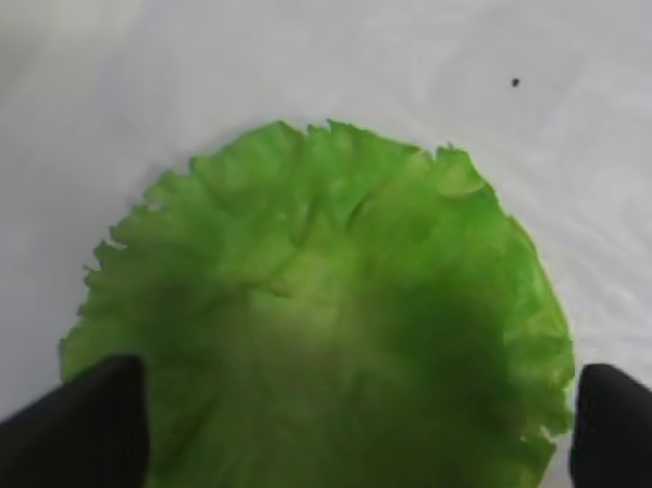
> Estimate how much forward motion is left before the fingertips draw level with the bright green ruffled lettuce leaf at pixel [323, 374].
roughly 3.8 centimetres
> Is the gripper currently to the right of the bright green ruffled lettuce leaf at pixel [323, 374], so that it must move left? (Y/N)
Y
